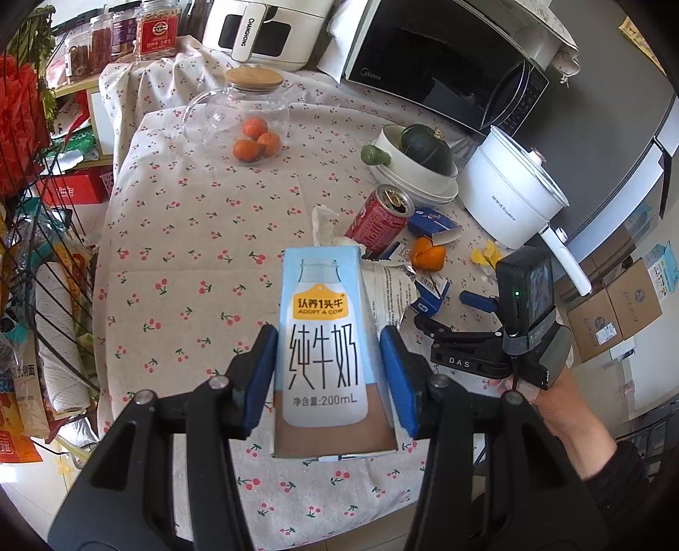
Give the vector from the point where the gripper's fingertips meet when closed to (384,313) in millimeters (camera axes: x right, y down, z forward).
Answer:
(53, 9, 107)

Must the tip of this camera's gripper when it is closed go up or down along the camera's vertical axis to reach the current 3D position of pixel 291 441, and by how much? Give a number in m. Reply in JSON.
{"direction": "down", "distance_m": 0.027}

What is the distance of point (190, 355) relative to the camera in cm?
19.7

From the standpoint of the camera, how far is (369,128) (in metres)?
0.489

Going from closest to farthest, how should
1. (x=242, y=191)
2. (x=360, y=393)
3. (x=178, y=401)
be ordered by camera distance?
(x=178, y=401)
(x=360, y=393)
(x=242, y=191)

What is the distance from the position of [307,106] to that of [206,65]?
216 millimetres

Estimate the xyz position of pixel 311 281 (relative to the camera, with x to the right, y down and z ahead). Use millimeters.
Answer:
(-8, 7, 128)

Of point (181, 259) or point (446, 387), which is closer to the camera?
point (446, 387)

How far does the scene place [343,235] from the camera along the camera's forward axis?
331mm

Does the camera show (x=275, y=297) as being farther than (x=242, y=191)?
No

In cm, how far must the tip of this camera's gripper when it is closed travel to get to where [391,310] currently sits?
12.2

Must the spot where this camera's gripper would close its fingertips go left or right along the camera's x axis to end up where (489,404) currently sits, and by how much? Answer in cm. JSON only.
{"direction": "right", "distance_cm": 5.4}

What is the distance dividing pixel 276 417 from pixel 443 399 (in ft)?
0.194

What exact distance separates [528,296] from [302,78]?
48.6cm

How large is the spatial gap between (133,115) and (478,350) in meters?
0.651

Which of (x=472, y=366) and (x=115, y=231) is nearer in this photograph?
(x=472, y=366)

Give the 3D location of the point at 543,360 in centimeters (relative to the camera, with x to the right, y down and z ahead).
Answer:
(18.4, 8.0, 15.5)

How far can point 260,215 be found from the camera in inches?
12.10

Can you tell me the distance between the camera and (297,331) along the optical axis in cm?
11.0

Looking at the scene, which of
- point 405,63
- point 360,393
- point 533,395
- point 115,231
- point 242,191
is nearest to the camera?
point 360,393

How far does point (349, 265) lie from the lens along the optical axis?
134mm

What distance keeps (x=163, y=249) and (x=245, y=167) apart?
0.571 ft

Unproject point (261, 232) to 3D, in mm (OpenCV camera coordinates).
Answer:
(-77, -39, 293)

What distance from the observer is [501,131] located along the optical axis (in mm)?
423

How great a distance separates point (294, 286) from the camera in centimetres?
12.7

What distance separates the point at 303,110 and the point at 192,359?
0.444m

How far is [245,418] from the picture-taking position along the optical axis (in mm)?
65
